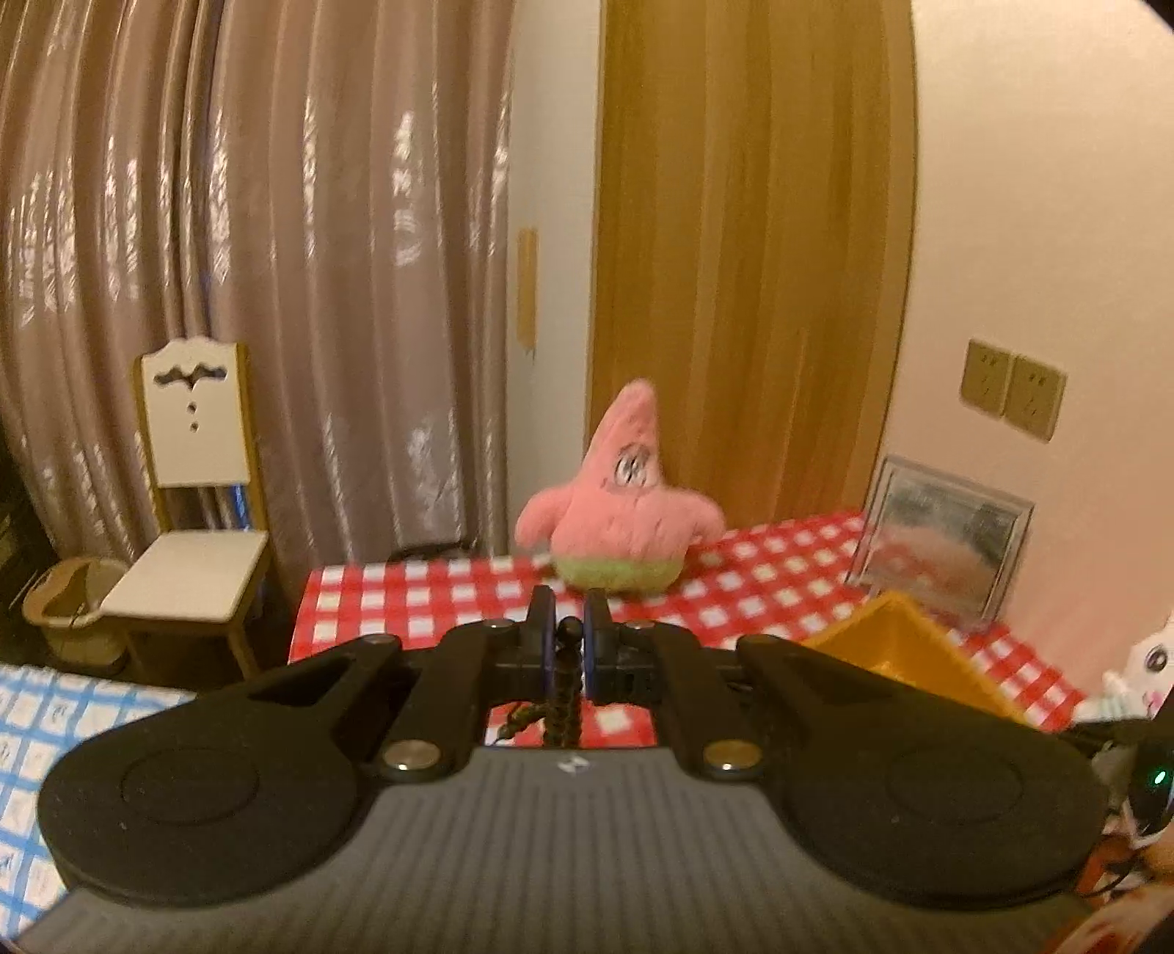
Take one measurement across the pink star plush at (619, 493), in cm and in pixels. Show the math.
Actual size ≈ 15.3 cm
Opposite edges: (582, 462), (686, 548)
Size in pixels = √((686 - 582)² + (548 - 462)²) = 135 px
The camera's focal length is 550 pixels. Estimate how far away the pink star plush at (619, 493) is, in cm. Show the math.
Depth = focal length · actual size / size in pixels = 550 · 15.3 / 135 = 62.3 cm
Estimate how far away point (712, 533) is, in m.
0.64
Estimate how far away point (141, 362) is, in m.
1.11
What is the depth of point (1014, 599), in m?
0.53
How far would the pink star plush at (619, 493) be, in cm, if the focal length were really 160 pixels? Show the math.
Depth = focal length · actual size / size in pixels = 160 · 15.3 / 135 = 18.1 cm
